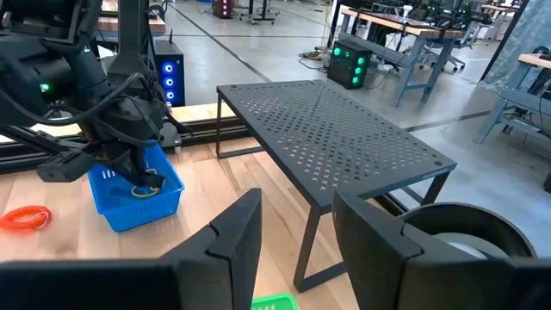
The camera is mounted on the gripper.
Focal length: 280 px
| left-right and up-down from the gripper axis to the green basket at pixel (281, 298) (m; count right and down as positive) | (-0.003, 0.189) |
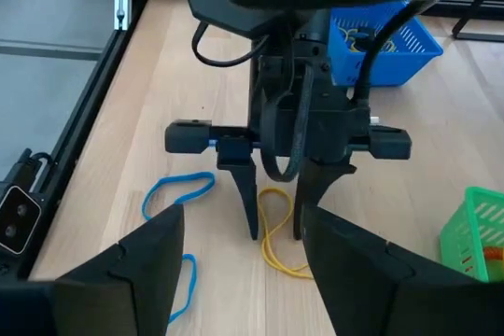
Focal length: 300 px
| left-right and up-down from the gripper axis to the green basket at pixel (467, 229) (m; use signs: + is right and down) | (0.175, 0.068) |
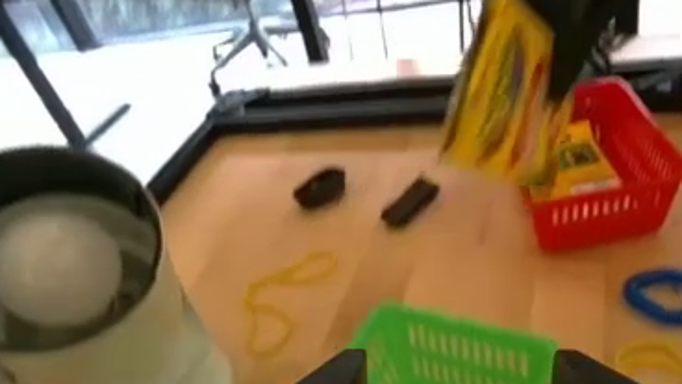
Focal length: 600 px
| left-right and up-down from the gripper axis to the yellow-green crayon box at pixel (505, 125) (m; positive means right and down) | (0.035, -0.026) |
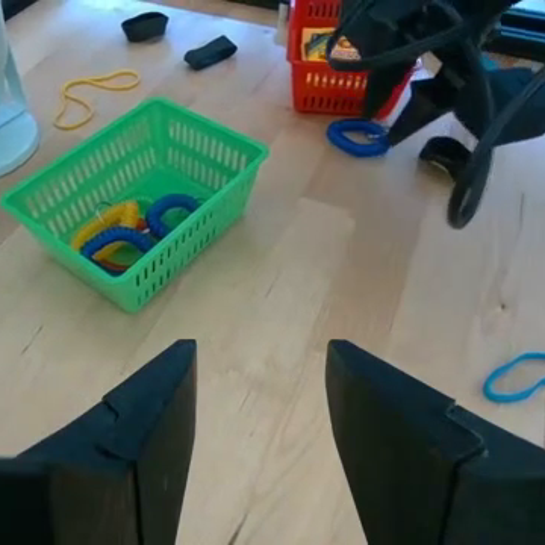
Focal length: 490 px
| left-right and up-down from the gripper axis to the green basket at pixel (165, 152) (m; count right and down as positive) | (-0.052, -0.015) |
